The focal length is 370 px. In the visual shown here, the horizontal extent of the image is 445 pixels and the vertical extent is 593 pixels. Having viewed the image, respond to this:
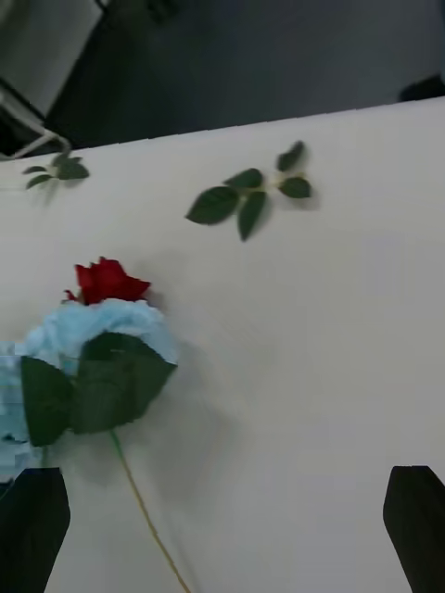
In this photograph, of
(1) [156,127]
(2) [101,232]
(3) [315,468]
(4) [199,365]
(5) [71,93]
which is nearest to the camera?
(3) [315,468]

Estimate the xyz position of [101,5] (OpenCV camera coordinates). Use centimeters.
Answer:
(-93.3, -235.3, 289.3)

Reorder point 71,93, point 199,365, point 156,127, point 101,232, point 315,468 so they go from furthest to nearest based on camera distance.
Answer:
point 71,93, point 156,127, point 101,232, point 199,365, point 315,468

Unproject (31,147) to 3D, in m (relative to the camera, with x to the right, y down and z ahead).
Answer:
(-0.657, -0.528, 1.270)

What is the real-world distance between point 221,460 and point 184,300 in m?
0.169

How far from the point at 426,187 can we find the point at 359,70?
1.416 metres

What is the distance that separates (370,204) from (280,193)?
9.6 cm

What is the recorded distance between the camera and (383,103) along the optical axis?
1311mm

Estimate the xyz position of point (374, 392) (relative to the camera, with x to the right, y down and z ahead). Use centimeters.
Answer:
(12.0, 7.3, 27.7)

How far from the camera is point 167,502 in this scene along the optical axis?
325 mm

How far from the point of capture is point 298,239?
1.189ft

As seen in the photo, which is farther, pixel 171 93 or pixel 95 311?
pixel 171 93

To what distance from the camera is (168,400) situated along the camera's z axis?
0.366 meters

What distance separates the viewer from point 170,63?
2175 millimetres

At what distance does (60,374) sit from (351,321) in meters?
0.266

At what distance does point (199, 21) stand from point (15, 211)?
212.9cm

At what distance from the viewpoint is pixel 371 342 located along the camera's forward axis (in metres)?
0.292

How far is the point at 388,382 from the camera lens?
0.275 meters

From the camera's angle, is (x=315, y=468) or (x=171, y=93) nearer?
(x=315, y=468)

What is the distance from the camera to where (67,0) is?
2663mm

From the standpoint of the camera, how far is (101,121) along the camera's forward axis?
2.323 metres

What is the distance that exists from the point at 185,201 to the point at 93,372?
0.835 feet

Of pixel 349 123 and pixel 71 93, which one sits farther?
pixel 71 93
